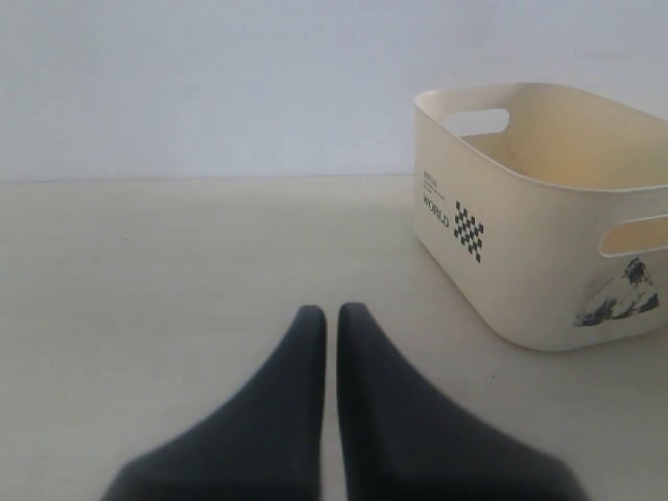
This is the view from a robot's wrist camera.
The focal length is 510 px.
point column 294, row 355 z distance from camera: 9.1 centimetres
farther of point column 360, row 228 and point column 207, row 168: Point column 207, row 168
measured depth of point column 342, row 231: 57.4 centimetres
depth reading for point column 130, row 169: 68.6 centimetres
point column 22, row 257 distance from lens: 53.2 centimetres
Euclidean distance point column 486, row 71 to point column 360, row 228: 25.8 centimetres
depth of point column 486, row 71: 64.1 centimetres
